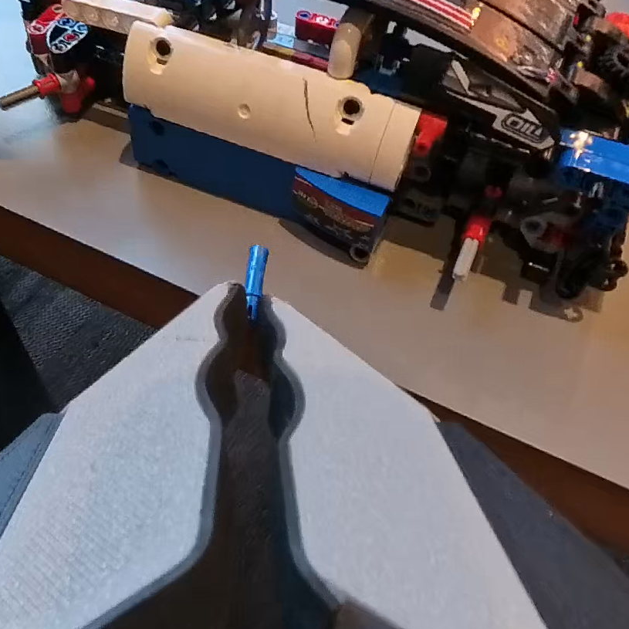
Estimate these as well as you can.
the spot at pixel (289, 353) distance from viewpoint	4 inches
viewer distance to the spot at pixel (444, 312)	8 inches
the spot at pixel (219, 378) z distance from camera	4 inches
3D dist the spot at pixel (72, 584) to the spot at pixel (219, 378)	2 inches
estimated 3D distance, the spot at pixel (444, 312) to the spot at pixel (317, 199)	2 inches
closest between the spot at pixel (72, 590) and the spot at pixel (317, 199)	the spot at pixel (72, 590)
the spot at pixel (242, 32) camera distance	8 inches
